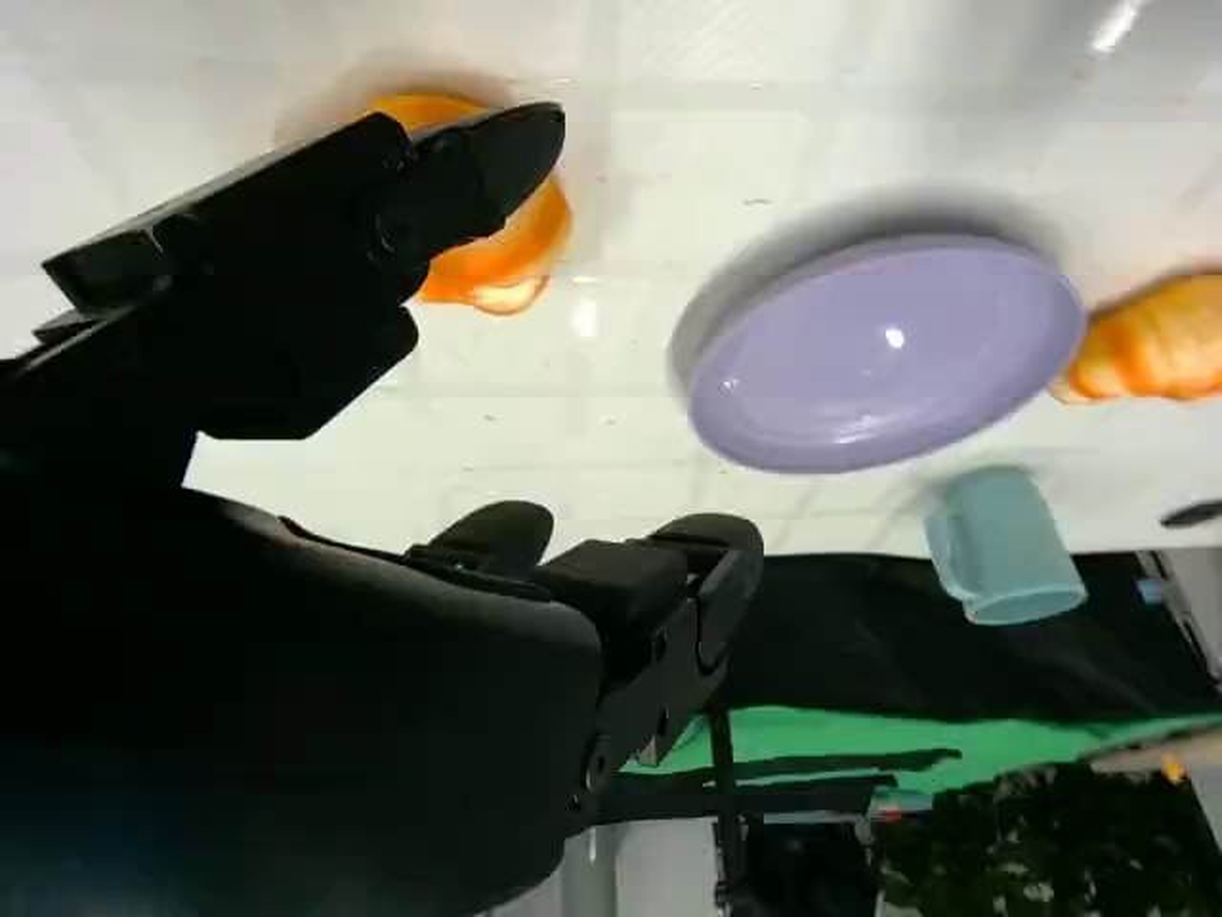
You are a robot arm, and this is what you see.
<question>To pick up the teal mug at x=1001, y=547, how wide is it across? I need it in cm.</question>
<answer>The estimated width of the teal mug at x=1001, y=547 is 9.5 cm.</answer>
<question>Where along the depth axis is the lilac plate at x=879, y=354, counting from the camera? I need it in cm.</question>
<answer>Seen from the camera, the lilac plate at x=879, y=354 lies at a depth of 40.6 cm.</answer>
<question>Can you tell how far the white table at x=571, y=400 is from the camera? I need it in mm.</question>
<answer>The distance from the camera to the white table at x=571, y=400 is 422 mm.</answer>
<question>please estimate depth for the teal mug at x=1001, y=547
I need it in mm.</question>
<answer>The teal mug at x=1001, y=547 sits 521 mm from the camera.</answer>
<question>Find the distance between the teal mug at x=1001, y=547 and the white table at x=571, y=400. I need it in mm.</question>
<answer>The real-world distance between the teal mug at x=1001, y=547 and the white table at x=571, y=400 is approximately 325 mm.</answer>
